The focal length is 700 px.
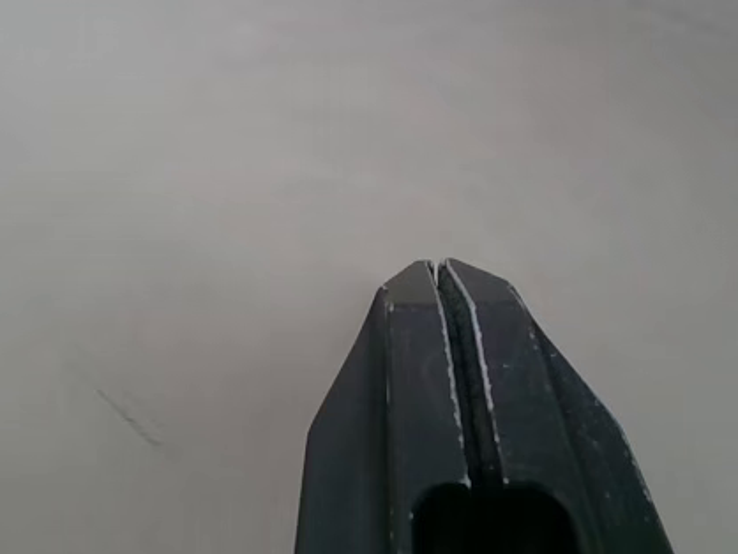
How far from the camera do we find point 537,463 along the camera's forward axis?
0.201ft

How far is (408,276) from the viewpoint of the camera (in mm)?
85

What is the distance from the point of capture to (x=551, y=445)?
6.3 cm

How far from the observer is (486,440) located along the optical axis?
63mm

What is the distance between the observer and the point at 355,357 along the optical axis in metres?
0.07

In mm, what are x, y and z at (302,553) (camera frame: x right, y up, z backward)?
(-6, -23, -60)

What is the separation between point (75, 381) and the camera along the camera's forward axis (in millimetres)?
121

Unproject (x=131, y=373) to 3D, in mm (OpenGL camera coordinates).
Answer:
(-40, -16, -120)

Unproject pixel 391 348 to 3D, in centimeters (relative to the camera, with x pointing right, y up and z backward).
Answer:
(0.2, -0.7, -7.0)

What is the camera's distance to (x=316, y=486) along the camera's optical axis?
0.06m

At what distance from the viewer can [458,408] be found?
6.6cm

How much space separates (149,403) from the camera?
117 millimetres

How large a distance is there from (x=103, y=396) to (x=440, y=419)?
2.93 inches
